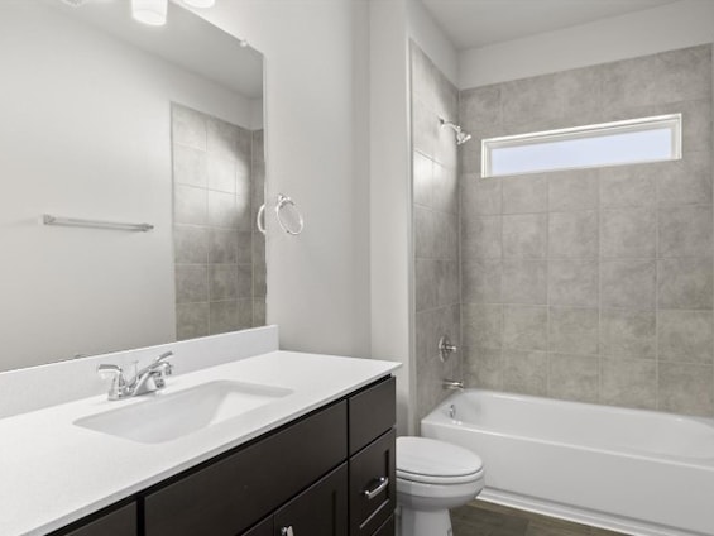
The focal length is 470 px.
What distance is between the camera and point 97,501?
0.69 m

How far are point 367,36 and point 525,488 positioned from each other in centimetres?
253

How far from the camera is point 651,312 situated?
271cm

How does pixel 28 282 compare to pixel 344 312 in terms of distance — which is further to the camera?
pixel 344 312

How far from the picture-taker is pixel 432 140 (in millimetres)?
2760

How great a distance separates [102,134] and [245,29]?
0.77 meters

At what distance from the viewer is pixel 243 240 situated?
5.86 ft

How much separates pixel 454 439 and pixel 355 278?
40.3 inches

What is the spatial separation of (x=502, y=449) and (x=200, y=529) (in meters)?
1.93

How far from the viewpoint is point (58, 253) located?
3.97ft

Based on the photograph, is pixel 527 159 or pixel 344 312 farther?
pixel 527 159

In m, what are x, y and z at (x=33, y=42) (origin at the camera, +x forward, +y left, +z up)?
(1.17, 0.79, 0.55)

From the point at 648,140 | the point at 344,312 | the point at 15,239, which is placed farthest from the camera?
the point at 648,140

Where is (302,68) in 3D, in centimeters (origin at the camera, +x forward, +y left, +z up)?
(209, 24, 89)

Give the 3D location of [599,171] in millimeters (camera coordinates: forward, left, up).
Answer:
(2829, -1498, 597)

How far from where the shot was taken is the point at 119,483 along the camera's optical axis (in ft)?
2.42

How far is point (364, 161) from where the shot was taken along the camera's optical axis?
8.28ft

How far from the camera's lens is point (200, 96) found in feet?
5.34

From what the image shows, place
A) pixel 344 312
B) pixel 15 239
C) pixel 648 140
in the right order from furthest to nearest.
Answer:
pixel 648 140 → pixel 344 312 → pixel 15 239

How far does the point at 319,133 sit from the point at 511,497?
2.10 m

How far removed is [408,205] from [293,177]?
69 centimetres

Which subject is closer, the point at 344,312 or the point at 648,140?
the point at 344,312

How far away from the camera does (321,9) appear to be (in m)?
2.22
